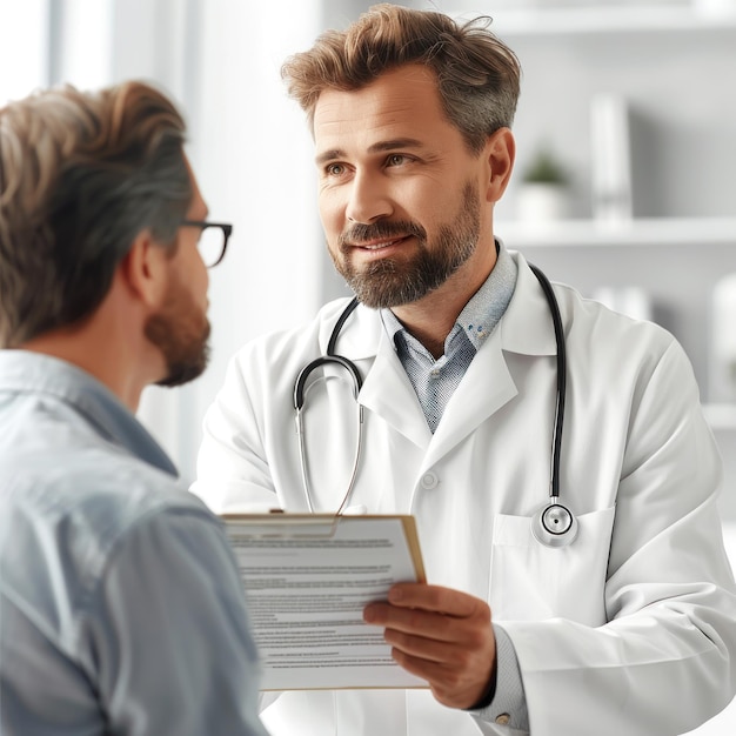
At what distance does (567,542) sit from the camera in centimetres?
148

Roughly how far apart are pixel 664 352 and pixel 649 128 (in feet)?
4.89

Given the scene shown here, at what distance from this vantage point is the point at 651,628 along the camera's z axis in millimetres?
1384

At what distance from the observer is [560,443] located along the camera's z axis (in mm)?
1511

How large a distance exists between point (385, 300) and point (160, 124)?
84 cm

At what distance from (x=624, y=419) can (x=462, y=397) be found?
236 mm

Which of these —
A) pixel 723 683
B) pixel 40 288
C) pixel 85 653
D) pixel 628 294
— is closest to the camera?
pixel 85 653

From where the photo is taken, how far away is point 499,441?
1561mm

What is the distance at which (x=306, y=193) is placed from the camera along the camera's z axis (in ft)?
9.74

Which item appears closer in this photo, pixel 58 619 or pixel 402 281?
pixel 58 619

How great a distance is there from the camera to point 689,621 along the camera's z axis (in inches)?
55.5

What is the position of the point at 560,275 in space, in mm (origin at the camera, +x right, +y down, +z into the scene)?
(546, -262, 3027)

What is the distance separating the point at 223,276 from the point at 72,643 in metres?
2.18

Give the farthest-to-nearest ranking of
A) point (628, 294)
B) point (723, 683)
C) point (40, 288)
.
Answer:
point (628, 294)
point (723, 683)
point (40, 288)

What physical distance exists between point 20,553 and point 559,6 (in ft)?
8.82

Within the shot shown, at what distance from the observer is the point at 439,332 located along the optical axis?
5.66 feet

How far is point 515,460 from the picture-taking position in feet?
5.05

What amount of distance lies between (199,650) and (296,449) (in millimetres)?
919

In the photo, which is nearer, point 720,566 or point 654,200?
point 720,566

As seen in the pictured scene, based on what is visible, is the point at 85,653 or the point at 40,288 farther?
the point at 40,288

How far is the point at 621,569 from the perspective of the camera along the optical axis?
149 cm

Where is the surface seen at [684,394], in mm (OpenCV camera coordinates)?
(474, 40, 1594)

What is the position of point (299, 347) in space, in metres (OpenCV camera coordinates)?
(-0.11, -0.03, 1.75)
